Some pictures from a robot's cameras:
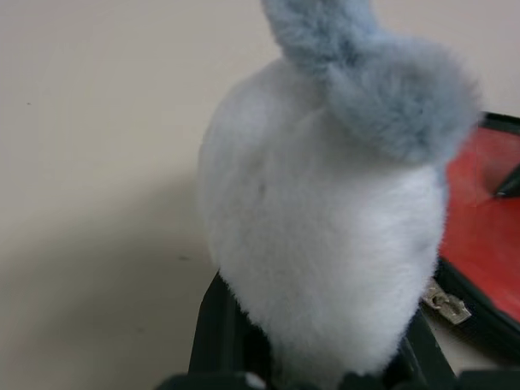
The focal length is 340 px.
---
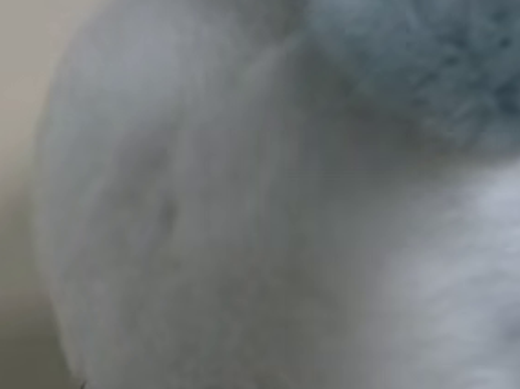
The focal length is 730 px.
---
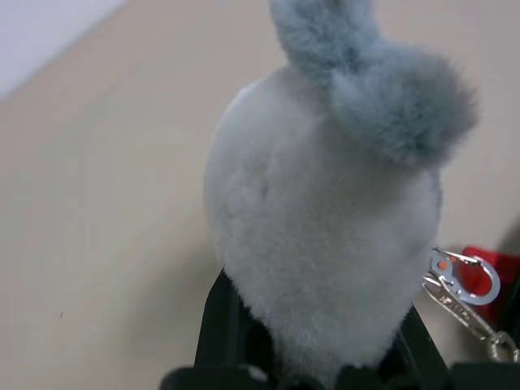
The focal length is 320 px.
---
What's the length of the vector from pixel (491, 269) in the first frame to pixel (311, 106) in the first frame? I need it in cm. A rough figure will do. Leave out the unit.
12
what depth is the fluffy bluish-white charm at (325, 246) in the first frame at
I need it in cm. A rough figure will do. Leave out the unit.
6
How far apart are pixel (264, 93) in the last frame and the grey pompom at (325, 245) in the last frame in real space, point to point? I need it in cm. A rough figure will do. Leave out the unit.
4
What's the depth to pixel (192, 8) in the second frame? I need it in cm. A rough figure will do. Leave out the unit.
7
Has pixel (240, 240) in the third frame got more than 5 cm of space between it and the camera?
Yes.
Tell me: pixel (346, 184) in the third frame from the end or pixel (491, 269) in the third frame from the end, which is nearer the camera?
pixel (346, 184) in the third frame from the end
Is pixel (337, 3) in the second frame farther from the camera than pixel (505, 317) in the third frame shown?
No.
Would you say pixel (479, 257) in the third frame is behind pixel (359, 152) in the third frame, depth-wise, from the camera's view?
Yes.
